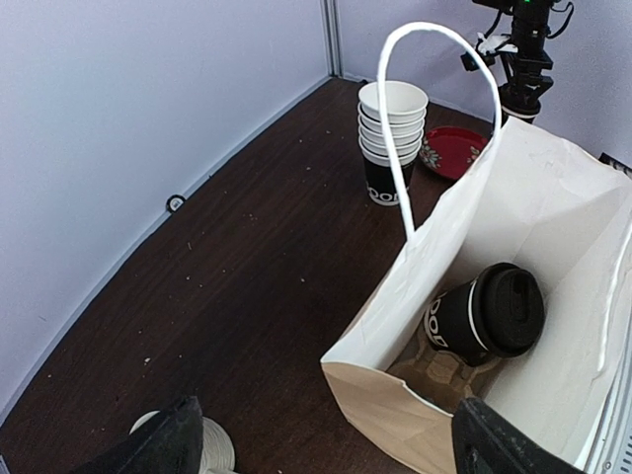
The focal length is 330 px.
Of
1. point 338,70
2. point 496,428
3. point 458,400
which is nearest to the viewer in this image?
point 496,428

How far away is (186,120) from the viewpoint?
53.7 centimetres

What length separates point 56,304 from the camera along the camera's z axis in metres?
0.437

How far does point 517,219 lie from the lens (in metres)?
0.258

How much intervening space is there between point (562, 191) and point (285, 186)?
43.7cm

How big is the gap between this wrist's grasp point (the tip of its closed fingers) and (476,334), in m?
0.218

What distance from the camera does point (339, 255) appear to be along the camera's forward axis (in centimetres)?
47.2

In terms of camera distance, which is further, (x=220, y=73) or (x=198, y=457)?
(x=220, y=73)

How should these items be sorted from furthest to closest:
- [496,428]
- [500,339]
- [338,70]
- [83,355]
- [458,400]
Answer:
[338,70]
[83,355]
[458,400]
[500,339]
[496,428]

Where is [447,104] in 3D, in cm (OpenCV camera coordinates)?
(30.0, -34.9, 72.3)

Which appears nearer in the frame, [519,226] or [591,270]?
[591,270]

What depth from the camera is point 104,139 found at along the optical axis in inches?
16.43

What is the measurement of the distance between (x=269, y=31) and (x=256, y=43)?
0.045 metres

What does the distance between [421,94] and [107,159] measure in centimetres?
47.5

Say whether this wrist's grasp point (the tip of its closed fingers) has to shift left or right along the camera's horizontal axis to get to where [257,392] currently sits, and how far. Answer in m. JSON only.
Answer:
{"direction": "left", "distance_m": 0.083}

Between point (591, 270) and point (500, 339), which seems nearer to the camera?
point (591, 270)

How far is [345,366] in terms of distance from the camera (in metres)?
0.125

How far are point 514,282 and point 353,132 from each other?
1.522 feet

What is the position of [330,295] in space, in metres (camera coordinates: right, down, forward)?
(0.007, 0.064, 0.437)

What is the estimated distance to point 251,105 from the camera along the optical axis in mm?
652

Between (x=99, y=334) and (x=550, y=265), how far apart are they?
60.6 centimetres

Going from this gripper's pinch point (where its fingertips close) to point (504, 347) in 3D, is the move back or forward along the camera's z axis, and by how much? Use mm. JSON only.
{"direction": "forward", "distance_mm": 161}

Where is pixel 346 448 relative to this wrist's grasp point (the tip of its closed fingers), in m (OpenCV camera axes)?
(0.023, 0.172, 0.231)

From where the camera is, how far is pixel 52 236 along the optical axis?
39.8 cm

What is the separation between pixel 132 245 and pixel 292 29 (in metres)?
0.569

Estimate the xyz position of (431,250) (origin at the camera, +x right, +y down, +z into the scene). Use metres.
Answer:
(0.063, 0.002, 0.192)

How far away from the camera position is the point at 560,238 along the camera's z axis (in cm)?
23.7
